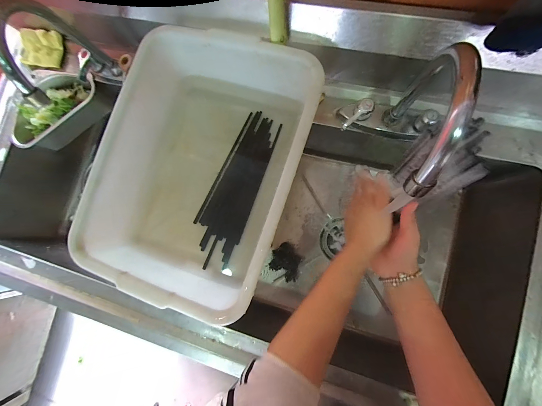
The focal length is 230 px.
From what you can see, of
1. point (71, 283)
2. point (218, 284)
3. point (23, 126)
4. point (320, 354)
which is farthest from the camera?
point (23, 126)

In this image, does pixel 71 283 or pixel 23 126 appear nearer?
pixel 71 283

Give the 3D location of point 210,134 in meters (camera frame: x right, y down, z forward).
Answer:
(-0.121, -0.136, 0.454)

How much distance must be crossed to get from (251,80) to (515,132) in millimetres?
453

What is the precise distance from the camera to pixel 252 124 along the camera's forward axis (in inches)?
16.88

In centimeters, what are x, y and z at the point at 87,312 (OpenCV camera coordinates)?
(-34.5, 20.7, 42.8)

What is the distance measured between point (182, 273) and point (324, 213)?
0.365m

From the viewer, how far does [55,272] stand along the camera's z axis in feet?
1.479

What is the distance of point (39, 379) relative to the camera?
45.81 inches

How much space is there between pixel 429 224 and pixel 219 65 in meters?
0.566

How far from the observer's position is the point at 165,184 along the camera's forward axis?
0.438 metres

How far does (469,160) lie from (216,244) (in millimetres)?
381

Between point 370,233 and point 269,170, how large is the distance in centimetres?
20.3

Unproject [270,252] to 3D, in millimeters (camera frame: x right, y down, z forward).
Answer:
(-2, 131, 596)

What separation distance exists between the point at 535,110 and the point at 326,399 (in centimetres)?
57.7

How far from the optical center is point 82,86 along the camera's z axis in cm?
53.6

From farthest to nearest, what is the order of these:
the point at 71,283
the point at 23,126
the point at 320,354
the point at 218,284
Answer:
the point at 23,126
the point at 71,283
the point at 218,284
the point at 320,354

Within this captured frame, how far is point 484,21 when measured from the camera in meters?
0.295

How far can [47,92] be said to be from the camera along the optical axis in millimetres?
520

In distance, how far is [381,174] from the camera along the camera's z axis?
36.4 cm

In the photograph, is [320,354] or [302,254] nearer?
[320,354]

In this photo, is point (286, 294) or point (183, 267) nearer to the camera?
point (183, 267)

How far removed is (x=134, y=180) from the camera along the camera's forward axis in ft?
1.347
